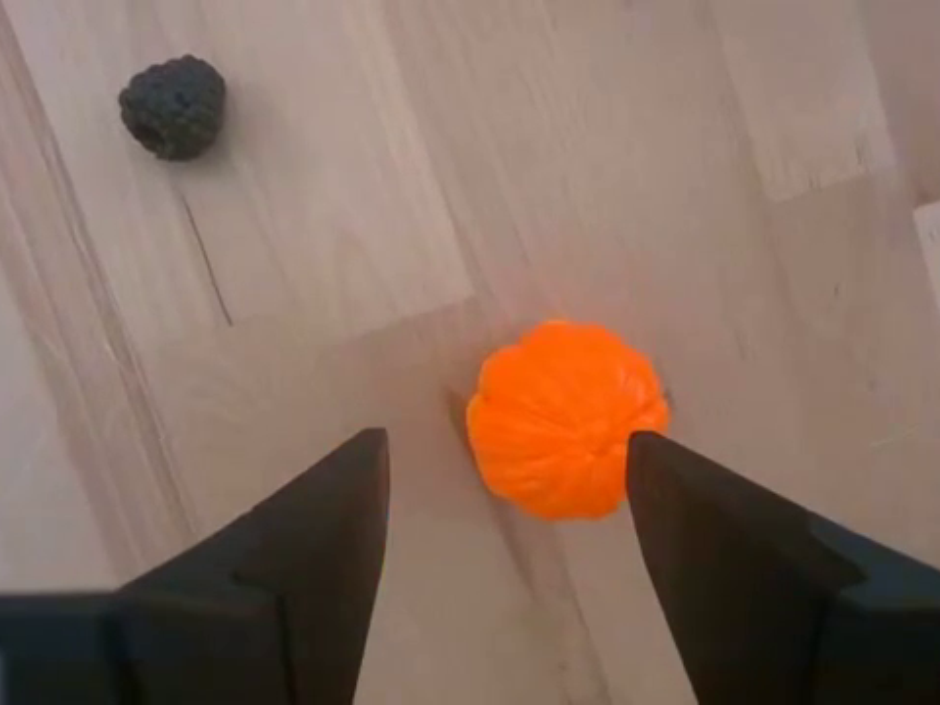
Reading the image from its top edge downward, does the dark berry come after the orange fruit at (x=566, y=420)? no
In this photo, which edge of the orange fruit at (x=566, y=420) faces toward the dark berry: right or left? left
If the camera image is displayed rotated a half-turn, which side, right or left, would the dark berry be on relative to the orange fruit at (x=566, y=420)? right
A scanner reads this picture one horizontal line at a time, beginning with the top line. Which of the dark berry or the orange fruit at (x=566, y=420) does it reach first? the dark berry
